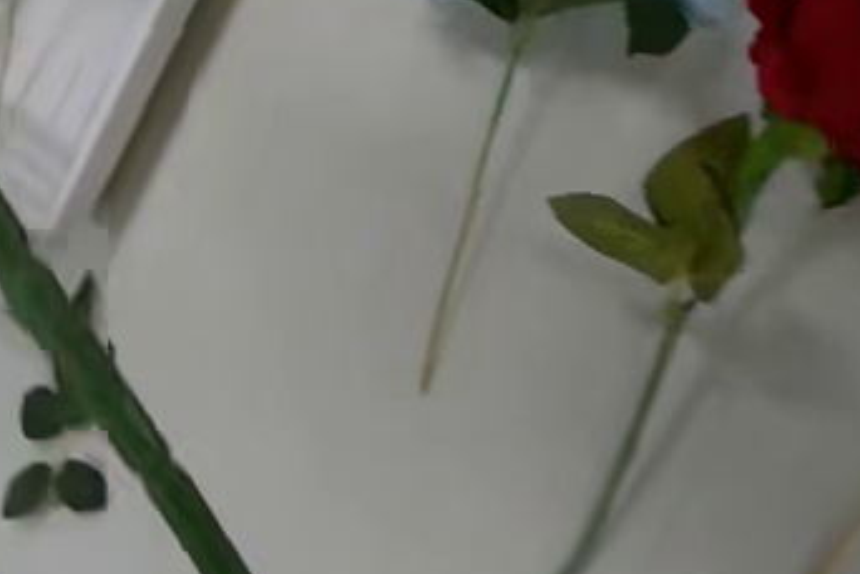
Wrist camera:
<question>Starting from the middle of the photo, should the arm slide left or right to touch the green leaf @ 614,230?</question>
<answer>right</answer>
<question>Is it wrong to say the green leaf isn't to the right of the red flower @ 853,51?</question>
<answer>no</answer>
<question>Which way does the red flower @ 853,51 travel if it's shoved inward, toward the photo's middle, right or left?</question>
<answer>left</answer>
